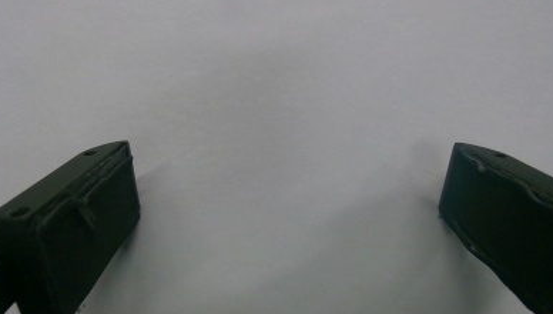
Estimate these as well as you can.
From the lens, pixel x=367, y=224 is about 4.2 inches away.
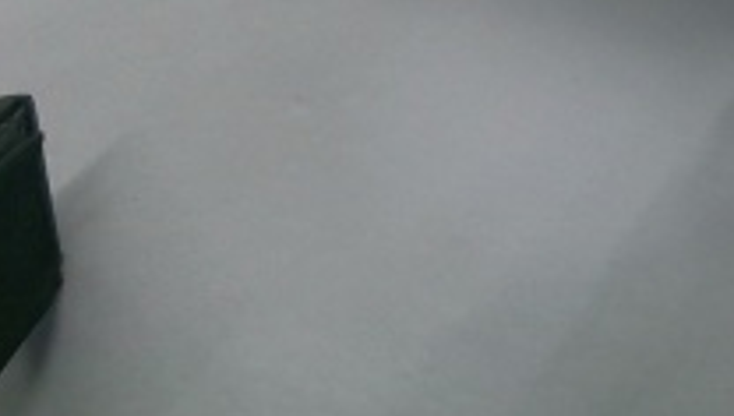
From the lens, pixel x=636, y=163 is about 4.4 inches away.
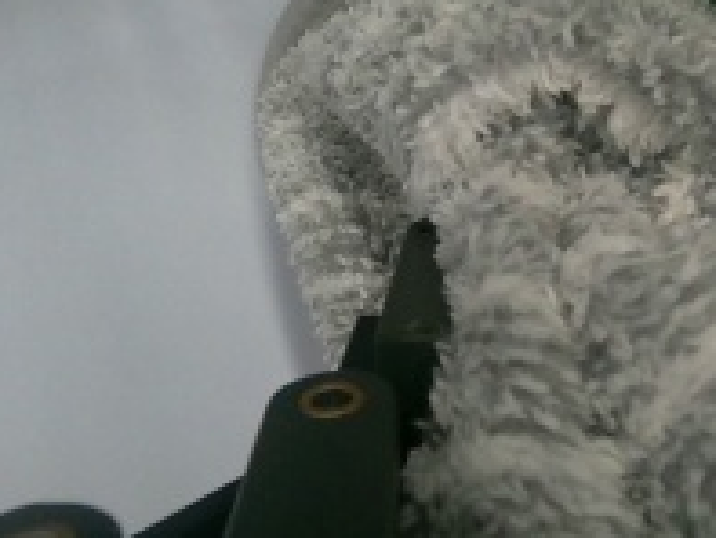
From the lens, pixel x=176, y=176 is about 7.8 inches away.
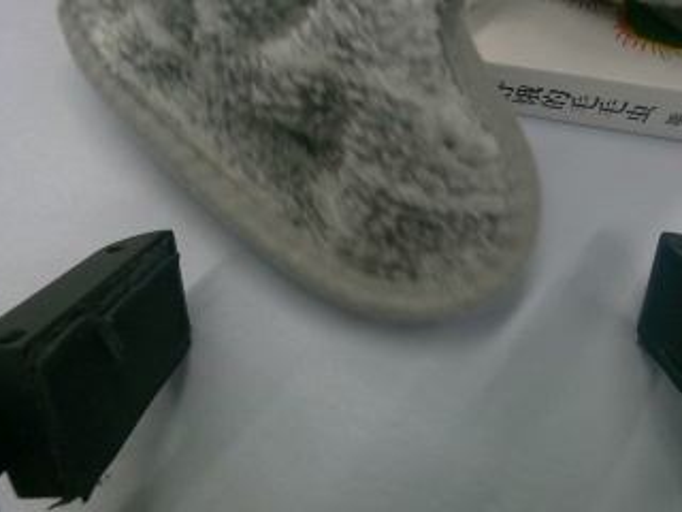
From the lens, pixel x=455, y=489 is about 3.5 inches away.
